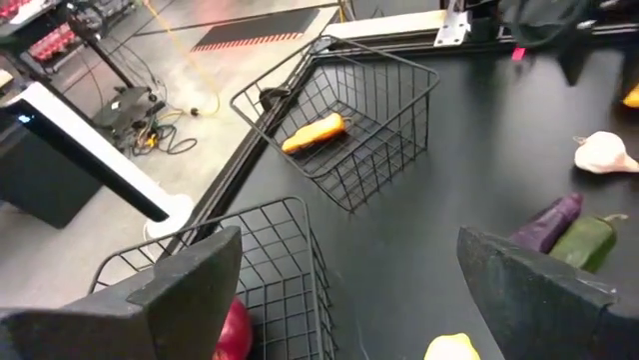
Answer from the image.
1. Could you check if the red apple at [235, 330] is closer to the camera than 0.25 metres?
No.
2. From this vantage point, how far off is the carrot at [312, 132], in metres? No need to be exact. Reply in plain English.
Roughly 0.6 metres.
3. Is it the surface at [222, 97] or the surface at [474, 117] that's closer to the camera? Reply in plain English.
Pretty sure it's the surface at [474, 117].
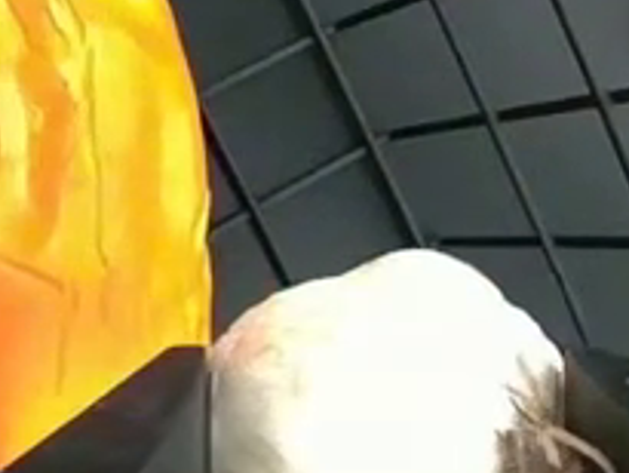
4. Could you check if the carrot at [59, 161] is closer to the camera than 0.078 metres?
No.
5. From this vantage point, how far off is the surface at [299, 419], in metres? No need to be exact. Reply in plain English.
Roughly 0.1 metres.
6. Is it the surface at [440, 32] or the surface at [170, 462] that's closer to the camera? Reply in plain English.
Pretty sure it's the surface at [170, 462].
